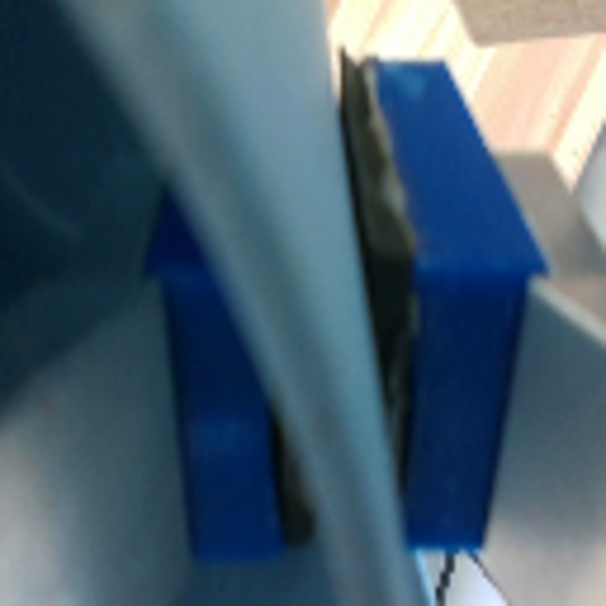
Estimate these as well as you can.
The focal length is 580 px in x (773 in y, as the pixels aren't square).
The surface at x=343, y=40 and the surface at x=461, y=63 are 149 mm apart.
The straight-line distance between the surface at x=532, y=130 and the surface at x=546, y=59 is 64 mm.
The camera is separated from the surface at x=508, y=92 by 676 mm.
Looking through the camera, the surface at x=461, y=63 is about 644 mm away.
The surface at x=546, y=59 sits 694 mm from the camera.
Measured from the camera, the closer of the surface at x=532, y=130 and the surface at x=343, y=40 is the surface at x=343, y=40.
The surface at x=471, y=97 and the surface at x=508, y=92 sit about 54 mm from each other.
